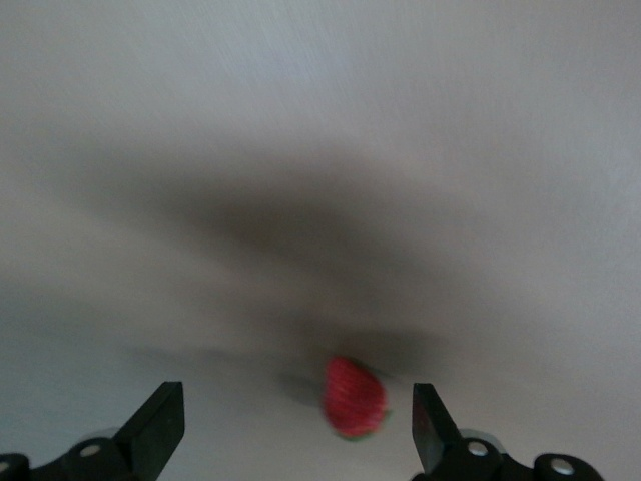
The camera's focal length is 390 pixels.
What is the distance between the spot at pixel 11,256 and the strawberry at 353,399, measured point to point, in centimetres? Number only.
16.1
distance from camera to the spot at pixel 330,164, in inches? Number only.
6.3
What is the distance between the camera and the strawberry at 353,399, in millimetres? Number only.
183
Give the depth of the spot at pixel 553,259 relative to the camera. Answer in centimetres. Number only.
18.5
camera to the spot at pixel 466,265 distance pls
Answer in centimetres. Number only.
18.1
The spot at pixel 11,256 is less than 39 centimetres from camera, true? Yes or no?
Yes
